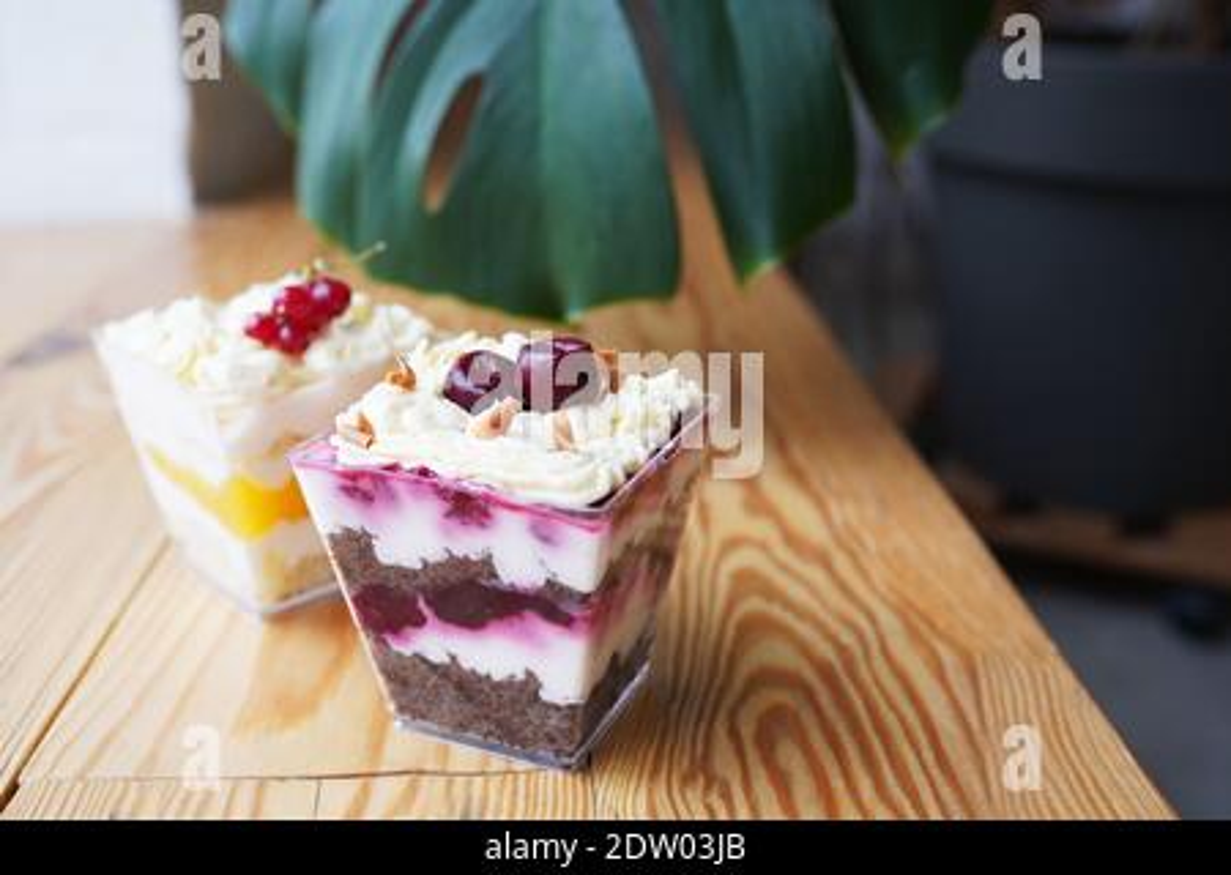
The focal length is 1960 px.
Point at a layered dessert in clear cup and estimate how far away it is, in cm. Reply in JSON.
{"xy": [510, 537], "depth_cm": 39.6}
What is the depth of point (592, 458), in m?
0.400
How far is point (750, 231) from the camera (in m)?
0.535
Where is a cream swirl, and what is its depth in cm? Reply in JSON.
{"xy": [526, 433], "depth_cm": 40.6}
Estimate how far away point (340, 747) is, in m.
0.436
